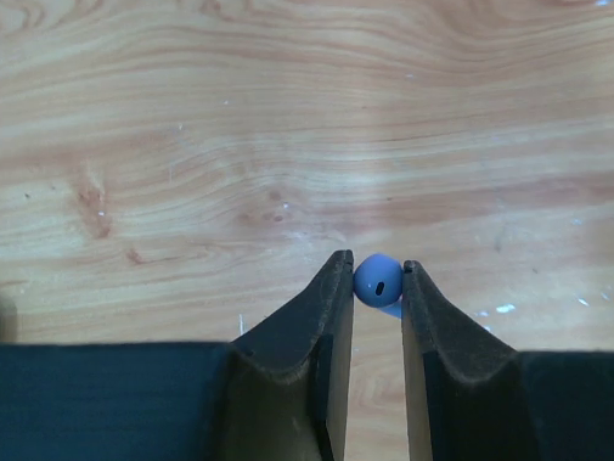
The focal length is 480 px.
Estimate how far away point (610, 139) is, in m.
0.22
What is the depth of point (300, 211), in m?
0.23
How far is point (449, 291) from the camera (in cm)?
23.3
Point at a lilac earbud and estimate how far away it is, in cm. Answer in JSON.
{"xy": [378, 275], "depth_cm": 14.2}
